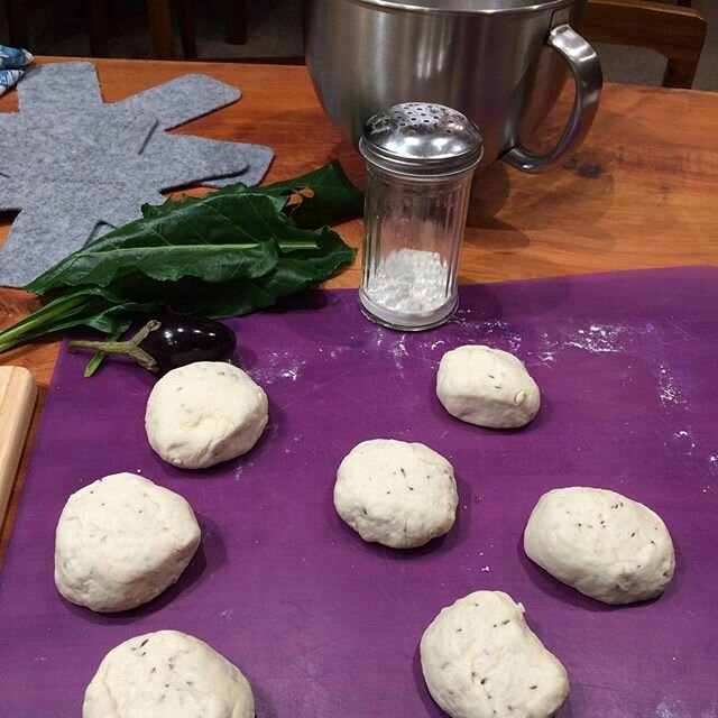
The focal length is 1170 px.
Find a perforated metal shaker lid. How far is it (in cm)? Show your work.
Location: (421, 140)
Edge pixels: (361, 137), (482, 143)
Apparent size = sqrt((482 - 361)**2 + (143 - 137)**2) = 121 px
Actual size ~ 7.5 cm
Distance from the camera = focal length * actual size / apparent size = 1170 * 7.5 / 121 = 72.5 cm
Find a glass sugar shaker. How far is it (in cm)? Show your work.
Location: (415, 212)
Edge pixels: (404, 329), (426, 104)
Apparent size = sqrt((426 - 404)**2 + (329 - 104)**2) = 226 px
Actual size ~ 14.9 cm
Distance from the camera = focal length * actual size / apparent size = 1170 * 14.9 / 226 = 77.1 cm
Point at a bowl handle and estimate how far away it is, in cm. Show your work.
Location: (581, 102)
Edge pixels: (545, 171), (587, 42)
Apparent size = sqrt((587 - 545)**2 + (171 - 42)**2) = 136 px
Actual size ~ 8.9 cm
Distance from the camera = focal length * actual size / apparent size = 1170 * 8.9 / 136 = 76.6 cm
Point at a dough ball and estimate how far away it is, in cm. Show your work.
Location: (167, 680)
Edge pixels: (93, 680), (248, 682)
Apparent size = sqrt((248 - 93)**2 + (682 - 680)**2) = 155 px
Actual size ~ 7.8 cm
Distance from the camera = focal length * actual size / apparent size = 1170 * 7.8 / 155 = 58.9 cm
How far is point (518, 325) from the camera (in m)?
0.796
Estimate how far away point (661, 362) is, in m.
0.775
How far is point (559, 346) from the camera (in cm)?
78.3
